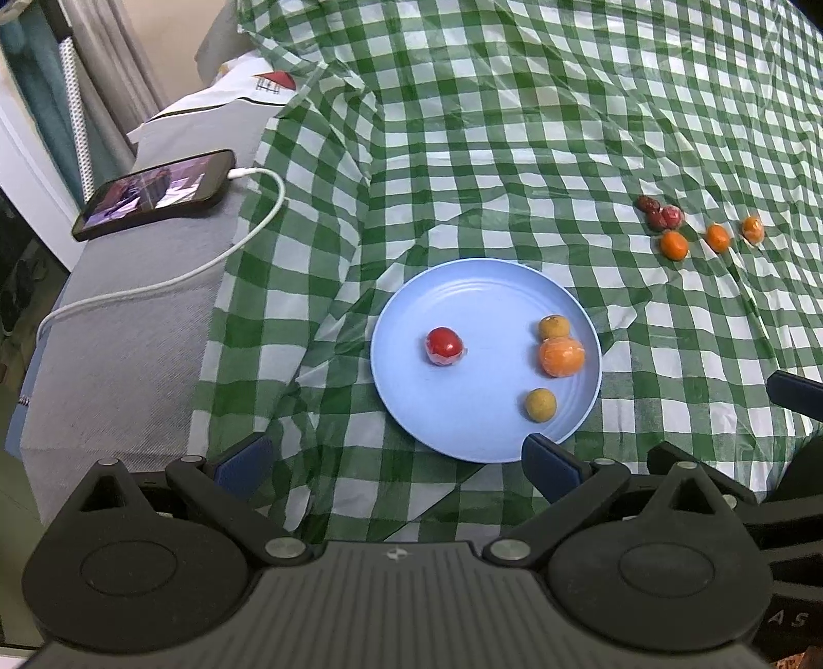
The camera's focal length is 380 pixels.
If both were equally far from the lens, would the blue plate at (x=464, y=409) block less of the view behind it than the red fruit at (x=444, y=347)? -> No.
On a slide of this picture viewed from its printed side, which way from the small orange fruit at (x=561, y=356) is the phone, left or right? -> Left.
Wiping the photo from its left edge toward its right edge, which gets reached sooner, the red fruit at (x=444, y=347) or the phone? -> The phone.
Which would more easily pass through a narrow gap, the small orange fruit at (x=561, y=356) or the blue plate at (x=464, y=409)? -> The small orange fruit.
